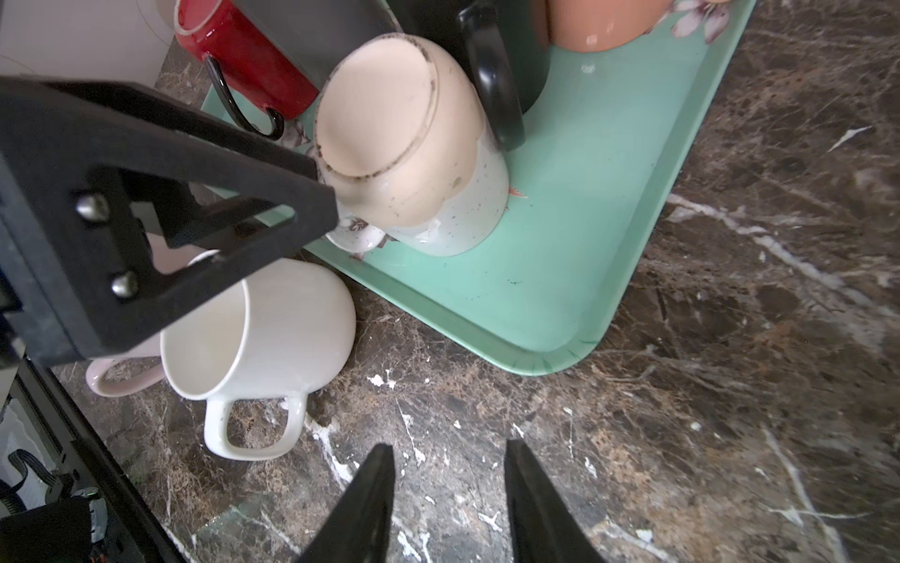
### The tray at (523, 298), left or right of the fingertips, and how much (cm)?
right by 4.8 cm

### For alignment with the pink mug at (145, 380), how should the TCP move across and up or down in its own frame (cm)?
left by 23.0 cm, down by 8.4 cm

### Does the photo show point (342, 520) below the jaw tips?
yes

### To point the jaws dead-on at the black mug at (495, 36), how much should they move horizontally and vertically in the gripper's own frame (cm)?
right by 2.2 cm, up by 11.5 cm

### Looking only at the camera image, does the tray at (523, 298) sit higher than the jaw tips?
yes

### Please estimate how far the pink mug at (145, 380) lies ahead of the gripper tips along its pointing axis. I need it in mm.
121 mm

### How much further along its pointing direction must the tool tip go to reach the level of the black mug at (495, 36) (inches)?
4.3 in

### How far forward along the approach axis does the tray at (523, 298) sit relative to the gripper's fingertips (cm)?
11.0 cm

